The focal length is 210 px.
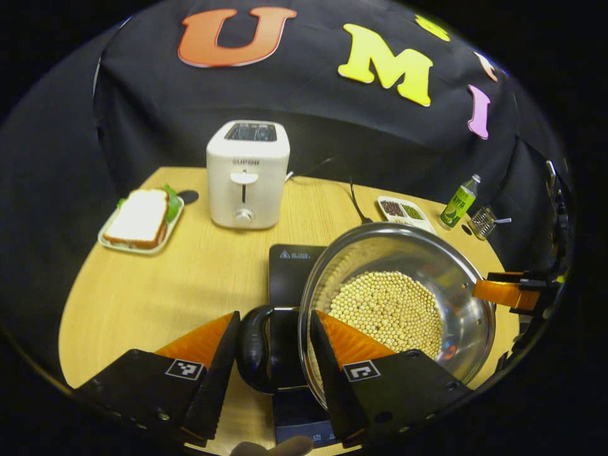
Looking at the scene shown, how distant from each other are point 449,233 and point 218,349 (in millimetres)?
635

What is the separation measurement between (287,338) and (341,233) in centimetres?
25.5

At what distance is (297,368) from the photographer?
144 millimetres

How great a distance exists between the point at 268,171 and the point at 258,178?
18 mm

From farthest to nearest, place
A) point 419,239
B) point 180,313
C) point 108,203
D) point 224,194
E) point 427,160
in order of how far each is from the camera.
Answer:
point 427,160
point 108,203
point 224,194
point 419,239
point 180,313

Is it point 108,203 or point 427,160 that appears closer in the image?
point 108,203

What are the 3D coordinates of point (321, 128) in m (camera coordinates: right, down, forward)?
(0.054, -0.304, 0.485)

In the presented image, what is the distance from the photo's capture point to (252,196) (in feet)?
0.91

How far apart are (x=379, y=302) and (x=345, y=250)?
0.09m

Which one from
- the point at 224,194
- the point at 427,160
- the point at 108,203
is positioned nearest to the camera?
the point at 224,194

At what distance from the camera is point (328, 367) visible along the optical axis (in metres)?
0.08

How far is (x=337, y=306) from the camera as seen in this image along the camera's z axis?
20.1 cm

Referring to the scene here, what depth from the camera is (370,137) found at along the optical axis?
52.2 centimetres

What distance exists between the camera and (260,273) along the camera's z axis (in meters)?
0.27

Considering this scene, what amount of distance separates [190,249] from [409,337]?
33.1cm

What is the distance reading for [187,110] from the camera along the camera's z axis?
14.56 inches

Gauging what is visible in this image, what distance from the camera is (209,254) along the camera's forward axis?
273 millimetres

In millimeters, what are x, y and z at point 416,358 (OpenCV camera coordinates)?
(58, 71, 68)

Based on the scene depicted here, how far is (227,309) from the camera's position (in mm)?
219

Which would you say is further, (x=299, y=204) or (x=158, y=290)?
(x=299, y=204)

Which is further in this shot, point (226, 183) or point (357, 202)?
point (357, 202)

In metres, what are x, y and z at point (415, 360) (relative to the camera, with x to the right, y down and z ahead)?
(0.057, 0.071, 0.067)

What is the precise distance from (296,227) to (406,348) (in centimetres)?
28.1
